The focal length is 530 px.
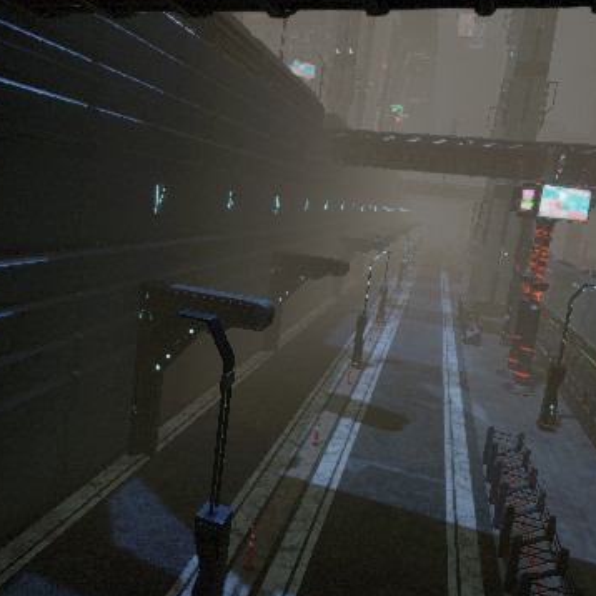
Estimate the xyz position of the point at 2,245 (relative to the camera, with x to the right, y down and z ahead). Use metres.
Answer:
(-5.46, -0.97, 9.25)

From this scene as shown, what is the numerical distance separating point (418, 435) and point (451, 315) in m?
24.4

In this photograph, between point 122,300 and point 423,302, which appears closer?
point 122,300

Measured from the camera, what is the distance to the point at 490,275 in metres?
42.9

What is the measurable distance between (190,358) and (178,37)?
10410 mm

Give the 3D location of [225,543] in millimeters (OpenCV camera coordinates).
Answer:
(-1217, 3937, 8795)

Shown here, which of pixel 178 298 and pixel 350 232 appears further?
pixel 350 232

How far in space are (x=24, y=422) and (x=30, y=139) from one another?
5616 mm

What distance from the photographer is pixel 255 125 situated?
20.4m

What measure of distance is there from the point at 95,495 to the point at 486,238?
3694 cm

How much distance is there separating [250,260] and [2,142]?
14122 mm

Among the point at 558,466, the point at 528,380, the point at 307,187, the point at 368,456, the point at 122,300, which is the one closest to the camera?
the point at 122,300

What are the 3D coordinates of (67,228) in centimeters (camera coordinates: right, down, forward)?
(-499, -150, 1093)

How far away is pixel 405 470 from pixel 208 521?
9.39m

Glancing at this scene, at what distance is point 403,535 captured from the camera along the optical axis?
1337 cm

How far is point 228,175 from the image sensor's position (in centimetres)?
1916

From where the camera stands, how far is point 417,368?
27066 mm

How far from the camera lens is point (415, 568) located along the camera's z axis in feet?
40.2

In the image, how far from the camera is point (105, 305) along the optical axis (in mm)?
12505

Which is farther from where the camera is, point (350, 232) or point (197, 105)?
point (350, 232)

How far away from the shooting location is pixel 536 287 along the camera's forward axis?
24.8m

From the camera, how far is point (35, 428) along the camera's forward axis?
11130mm

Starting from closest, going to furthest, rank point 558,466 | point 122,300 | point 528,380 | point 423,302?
point 122,300, point 558,466, point 528,380, point 423,302
